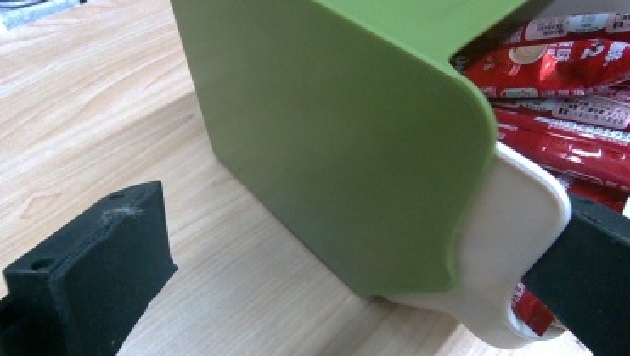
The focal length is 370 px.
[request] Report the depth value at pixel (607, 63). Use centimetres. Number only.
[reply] 13.0
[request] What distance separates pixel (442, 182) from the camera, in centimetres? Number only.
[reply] 9.0
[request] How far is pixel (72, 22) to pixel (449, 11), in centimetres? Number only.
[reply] 34.0
